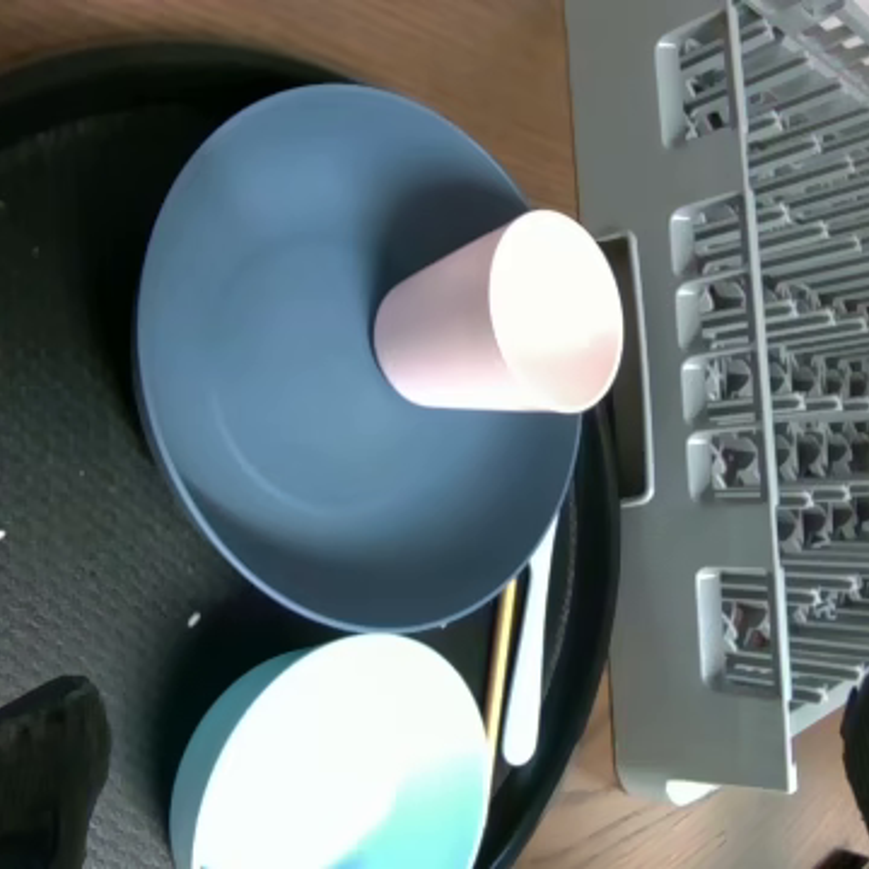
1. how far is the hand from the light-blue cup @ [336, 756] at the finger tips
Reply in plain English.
Right now, the light-blue cup @ [336, 756] is 23.6 cm from the gripper tips.
